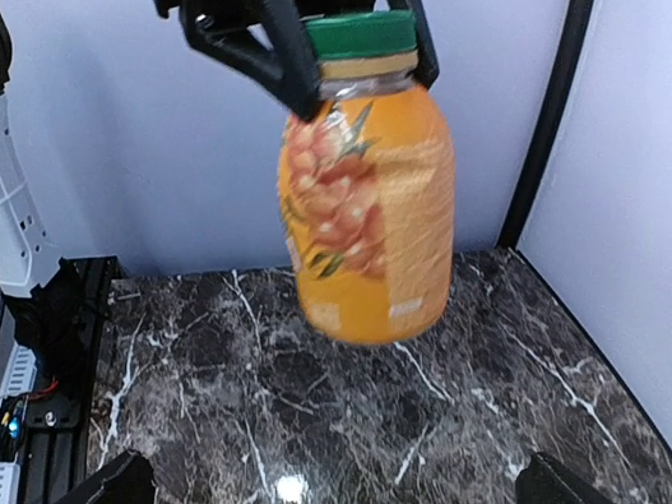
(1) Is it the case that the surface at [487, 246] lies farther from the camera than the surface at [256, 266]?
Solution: yes
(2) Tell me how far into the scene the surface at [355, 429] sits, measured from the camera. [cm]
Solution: 45.6
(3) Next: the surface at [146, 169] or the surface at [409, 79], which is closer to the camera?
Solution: surface at [409, 79]
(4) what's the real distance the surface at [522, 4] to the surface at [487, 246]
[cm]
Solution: 47.1
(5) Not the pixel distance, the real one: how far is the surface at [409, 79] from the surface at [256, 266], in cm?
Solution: 61.9
